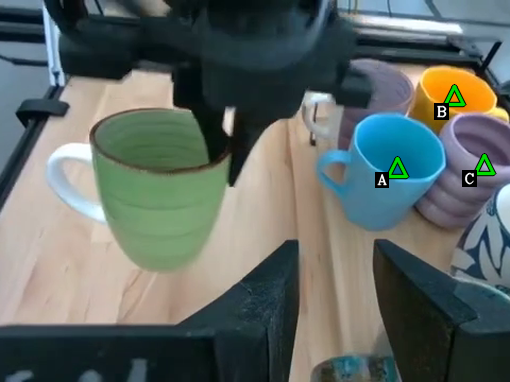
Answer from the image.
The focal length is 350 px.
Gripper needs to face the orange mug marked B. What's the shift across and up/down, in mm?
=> Correction is 166 millimetres to the right and 21 millimetres up.
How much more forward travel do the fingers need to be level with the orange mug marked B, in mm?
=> 333 millimetres or so.
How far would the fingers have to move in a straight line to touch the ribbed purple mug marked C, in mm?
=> 252 millimetres from the fingertips.
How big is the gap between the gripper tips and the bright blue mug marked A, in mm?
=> Distance is 273 millimetres.
